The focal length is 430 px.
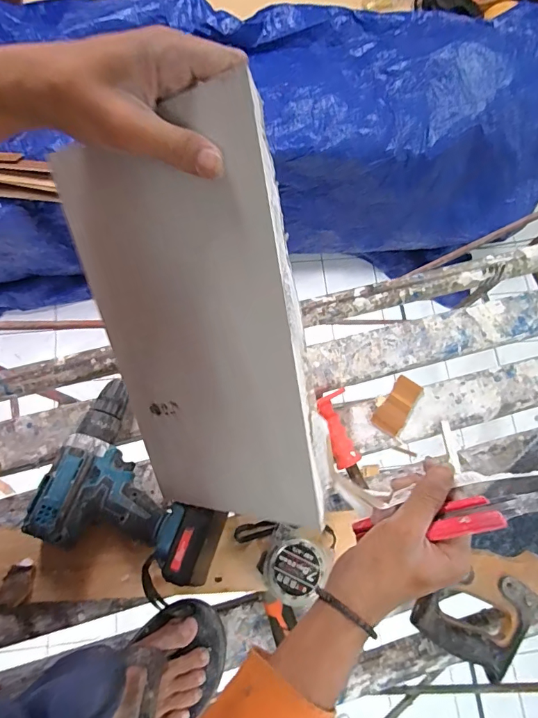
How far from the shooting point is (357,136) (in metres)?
1.740

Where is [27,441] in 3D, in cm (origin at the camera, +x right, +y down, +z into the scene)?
(-31.1, 10.6, 54.8)

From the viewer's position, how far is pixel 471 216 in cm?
204.1

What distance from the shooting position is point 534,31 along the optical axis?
1.621m

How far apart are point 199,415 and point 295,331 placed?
0.454ft

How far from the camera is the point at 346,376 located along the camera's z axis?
588 millimetres

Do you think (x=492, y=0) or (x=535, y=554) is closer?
(x=535, y=554)

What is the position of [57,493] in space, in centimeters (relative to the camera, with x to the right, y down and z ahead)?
(-23.1, 14.7, 46.5)

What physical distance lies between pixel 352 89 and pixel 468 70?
17.44 inches

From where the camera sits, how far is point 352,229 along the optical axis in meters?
2.218

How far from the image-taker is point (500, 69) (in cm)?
163.6

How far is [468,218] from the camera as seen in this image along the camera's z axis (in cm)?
205.0

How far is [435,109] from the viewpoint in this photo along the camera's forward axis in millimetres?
1721

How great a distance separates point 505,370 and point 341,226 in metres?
1.744

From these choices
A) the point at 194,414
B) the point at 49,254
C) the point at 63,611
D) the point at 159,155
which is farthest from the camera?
the point at 49,254

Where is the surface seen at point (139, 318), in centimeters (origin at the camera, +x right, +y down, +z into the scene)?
(-10.9, -3.4, 35.9)

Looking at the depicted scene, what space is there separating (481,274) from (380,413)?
27.1cm

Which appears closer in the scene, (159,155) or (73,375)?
(159,155)

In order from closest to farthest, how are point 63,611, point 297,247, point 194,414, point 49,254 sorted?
1. point 194,414
2. point 63,611
3. point 49,254
4. point 297,247

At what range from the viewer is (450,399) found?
586mm

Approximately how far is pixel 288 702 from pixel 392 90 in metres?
2.035

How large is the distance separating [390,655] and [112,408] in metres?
0.445

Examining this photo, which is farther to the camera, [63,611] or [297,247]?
[297,247]
